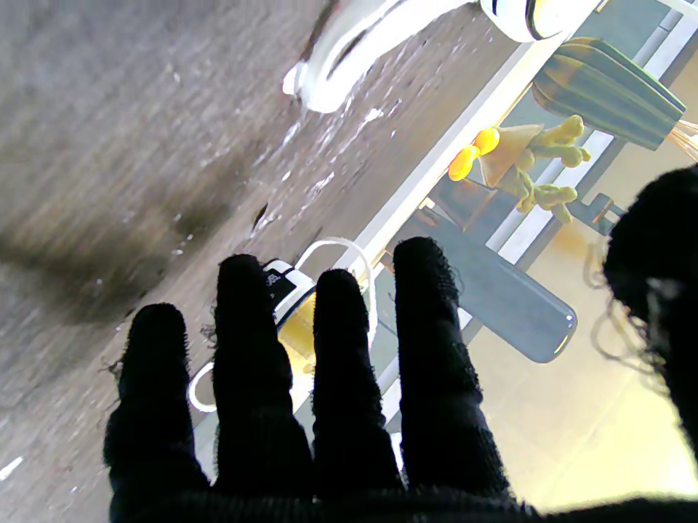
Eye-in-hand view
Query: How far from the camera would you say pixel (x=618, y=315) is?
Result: 55.8cm
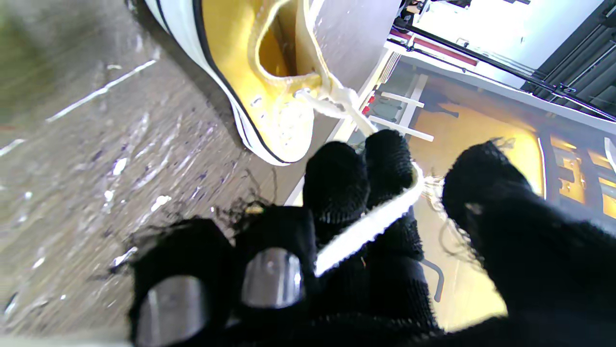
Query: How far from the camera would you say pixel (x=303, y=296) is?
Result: 6.1cm
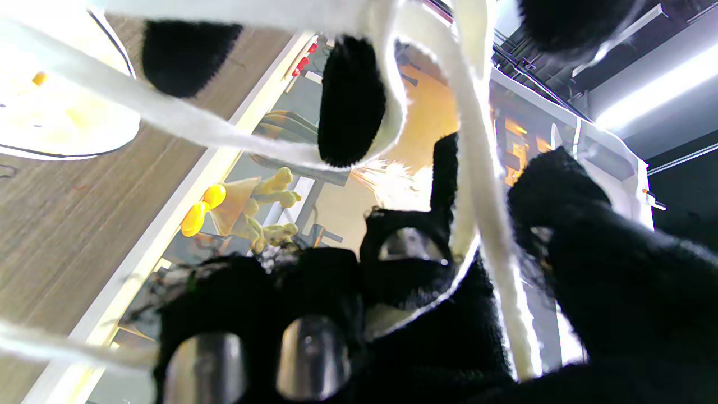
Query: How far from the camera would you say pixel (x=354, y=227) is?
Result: 55.9cm
